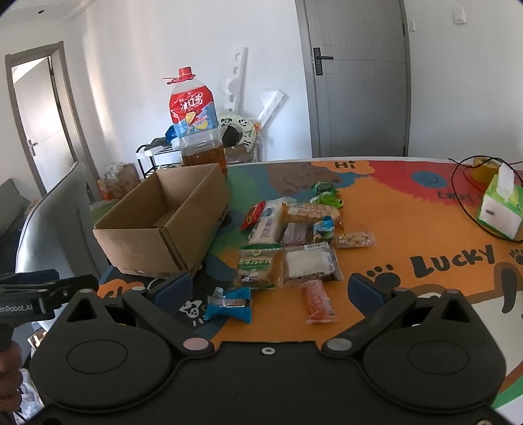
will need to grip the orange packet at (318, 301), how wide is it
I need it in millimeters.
29 mm

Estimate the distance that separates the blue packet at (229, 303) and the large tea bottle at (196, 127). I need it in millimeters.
412 mm

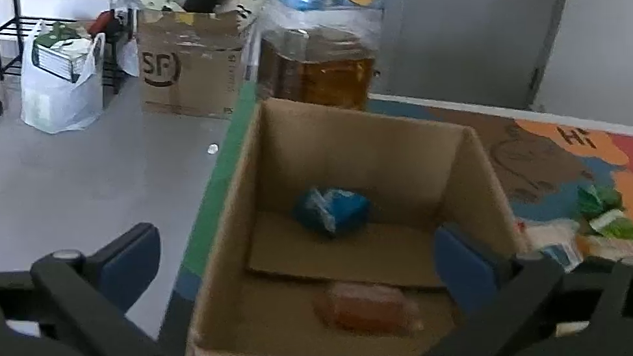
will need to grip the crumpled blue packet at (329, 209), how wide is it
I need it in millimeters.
35 mm

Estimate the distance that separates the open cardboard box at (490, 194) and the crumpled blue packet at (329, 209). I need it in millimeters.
117 mm

